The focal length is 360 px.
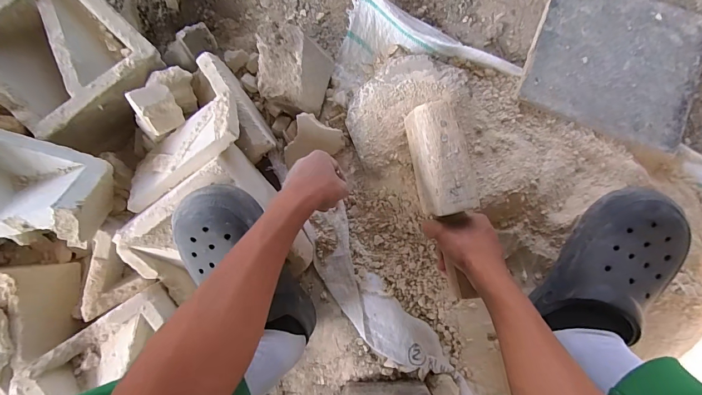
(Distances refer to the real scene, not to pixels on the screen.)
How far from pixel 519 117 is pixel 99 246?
65.6cm

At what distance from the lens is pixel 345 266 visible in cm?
56.4

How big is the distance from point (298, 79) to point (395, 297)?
36.6cm

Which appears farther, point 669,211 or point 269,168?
point 269,168

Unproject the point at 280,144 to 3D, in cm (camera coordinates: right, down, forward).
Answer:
(-11.7, -8.7, 59.5)

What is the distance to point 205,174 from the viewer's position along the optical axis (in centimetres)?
45.4

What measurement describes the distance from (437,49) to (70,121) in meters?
0.545

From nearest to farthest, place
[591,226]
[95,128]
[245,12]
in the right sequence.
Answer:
[591,226]
[95,128]
[245,12]

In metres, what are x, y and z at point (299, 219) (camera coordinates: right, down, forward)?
(-0.054, 0.023, 0.378)

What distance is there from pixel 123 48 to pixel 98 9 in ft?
0.183

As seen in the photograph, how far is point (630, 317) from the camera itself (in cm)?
41.5

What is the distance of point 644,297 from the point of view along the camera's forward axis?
428mm

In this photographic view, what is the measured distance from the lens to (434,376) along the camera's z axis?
0.559 meters

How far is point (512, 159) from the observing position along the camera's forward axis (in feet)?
1.693

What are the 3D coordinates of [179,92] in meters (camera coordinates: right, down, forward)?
(-0.256, -0.157, 0.536)

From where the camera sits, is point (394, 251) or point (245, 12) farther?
point (245, 12)

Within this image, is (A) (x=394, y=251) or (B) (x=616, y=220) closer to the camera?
(B) (x=616, y=220)

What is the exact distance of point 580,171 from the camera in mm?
529

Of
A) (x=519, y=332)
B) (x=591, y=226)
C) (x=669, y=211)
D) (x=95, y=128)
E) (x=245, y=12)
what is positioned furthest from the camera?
(x=245, y=12)

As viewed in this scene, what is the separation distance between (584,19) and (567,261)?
1.233 feet

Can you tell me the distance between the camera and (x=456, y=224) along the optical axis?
1.460 feet

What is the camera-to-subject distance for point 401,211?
0.555 metres

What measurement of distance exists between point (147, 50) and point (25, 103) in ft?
0.602
